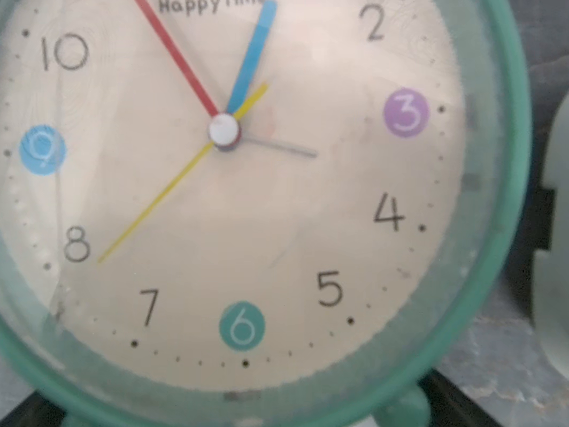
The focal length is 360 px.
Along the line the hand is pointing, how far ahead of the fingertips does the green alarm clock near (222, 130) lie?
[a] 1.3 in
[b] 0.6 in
[b]
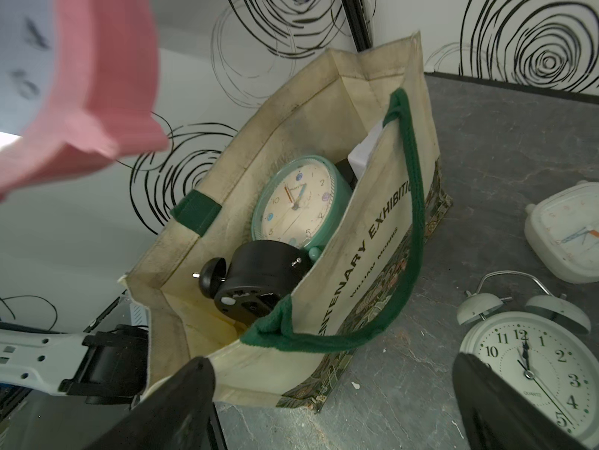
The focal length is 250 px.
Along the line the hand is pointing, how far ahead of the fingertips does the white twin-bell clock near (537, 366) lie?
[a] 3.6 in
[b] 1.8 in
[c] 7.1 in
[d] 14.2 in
[a]
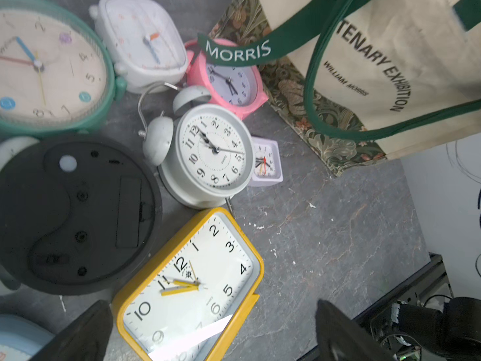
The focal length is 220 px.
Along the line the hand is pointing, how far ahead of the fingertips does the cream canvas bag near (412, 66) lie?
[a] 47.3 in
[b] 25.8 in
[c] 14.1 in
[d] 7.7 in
[d]
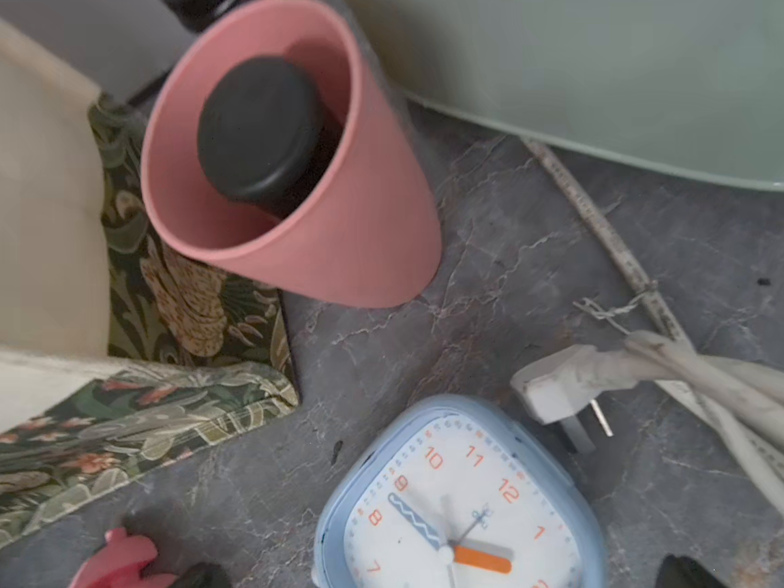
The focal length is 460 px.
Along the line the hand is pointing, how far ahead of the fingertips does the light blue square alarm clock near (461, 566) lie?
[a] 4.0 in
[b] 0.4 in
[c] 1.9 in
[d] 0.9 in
[c]
